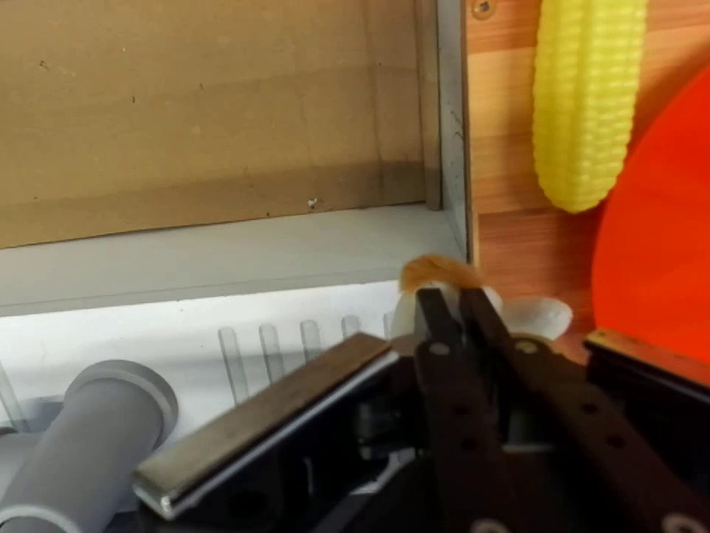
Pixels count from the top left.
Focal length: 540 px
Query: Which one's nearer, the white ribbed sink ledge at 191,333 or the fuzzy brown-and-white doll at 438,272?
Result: the fuzzy brown-and-white doll
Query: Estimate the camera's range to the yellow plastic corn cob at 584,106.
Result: 0.17 m
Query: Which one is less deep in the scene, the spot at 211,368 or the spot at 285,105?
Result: the spot at 211,368
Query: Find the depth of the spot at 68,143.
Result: 0.31 m
